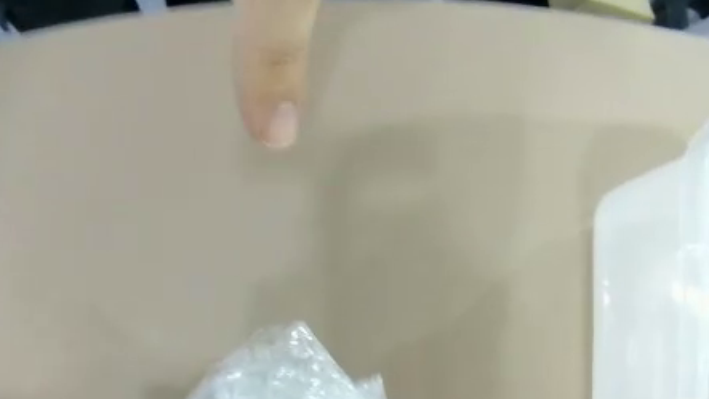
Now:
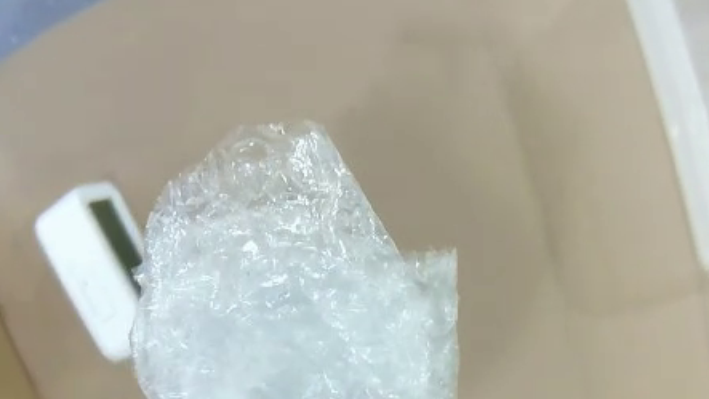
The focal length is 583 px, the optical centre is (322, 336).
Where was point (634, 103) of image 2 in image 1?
out of view
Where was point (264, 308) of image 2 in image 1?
moved
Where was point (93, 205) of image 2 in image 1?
out of view
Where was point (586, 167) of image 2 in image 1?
out of view
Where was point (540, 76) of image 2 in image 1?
out of view
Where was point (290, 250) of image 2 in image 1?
moved
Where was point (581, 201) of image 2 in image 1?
out of view
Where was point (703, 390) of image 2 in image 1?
out of view
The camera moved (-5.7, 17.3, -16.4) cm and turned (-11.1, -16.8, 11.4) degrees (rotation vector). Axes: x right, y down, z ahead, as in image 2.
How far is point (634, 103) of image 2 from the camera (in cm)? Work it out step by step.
In image 1: out of view, so can't triangulate
Estimated depth ≈ 39.6 cm
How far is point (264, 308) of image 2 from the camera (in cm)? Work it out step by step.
In image 1: it moved, so can't triangulate
Estimated depth ≈ 9.4 cm
